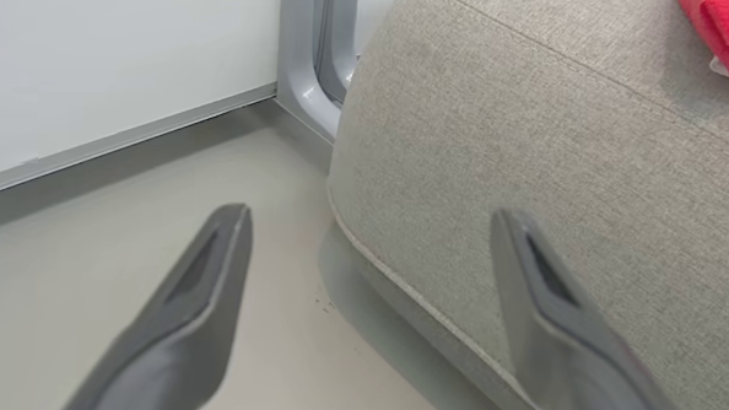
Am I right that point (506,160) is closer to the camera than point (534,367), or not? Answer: no
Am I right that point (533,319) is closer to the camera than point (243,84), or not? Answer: yes
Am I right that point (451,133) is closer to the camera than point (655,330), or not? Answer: no
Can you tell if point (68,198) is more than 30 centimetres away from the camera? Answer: yes
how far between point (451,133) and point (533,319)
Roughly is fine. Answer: 32 centimetres
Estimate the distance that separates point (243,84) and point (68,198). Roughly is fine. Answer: 24 centimetres
